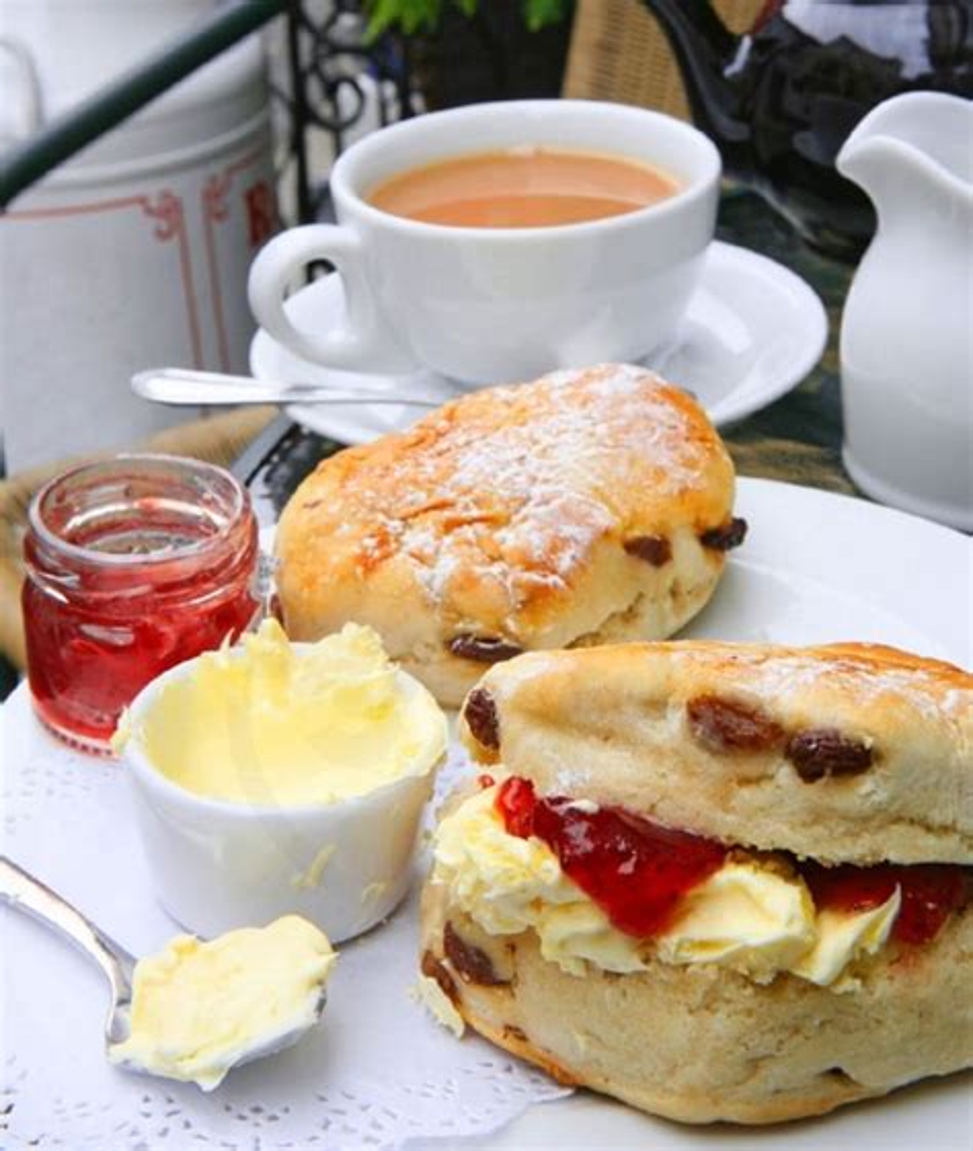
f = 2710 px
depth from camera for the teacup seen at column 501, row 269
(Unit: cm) Its depth is about 64.8 cm.
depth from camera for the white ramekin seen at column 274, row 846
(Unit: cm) Its depth is about 49.3 cm.
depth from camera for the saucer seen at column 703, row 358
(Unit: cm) Its depth is about 69.7 cm.
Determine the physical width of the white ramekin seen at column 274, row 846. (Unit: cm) Around 5.2 cm across.
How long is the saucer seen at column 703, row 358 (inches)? close to 5.8 in
